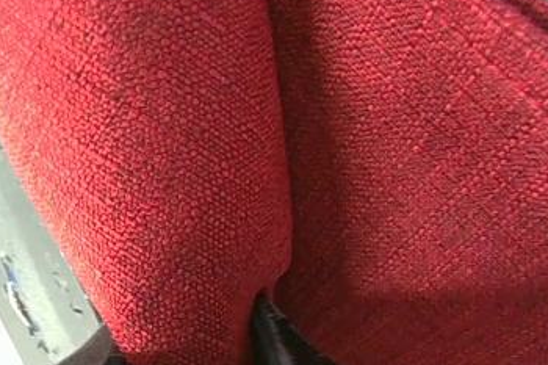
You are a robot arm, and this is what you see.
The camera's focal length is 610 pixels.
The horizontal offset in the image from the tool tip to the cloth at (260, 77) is 1 centimeter right.
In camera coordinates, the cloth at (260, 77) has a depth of 10 centimeters.
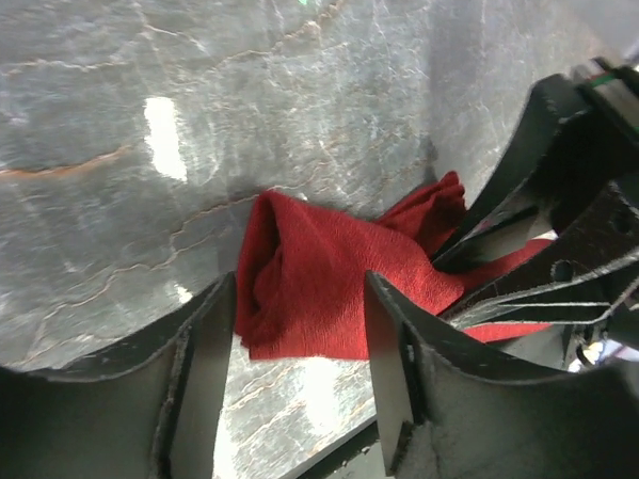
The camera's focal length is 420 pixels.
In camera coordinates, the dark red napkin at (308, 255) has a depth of 16 centimeters.
